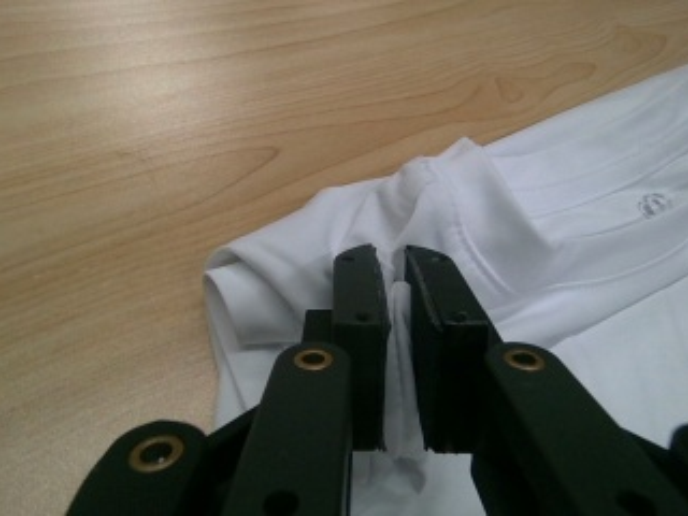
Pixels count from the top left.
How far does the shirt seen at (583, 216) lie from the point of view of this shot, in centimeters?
14.4 cm

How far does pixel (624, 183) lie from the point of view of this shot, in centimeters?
16.2 cm

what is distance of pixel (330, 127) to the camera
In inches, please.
6.3 in

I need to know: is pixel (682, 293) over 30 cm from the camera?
no

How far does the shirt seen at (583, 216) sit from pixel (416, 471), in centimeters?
10.0 cm

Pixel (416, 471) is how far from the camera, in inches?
3.3 in

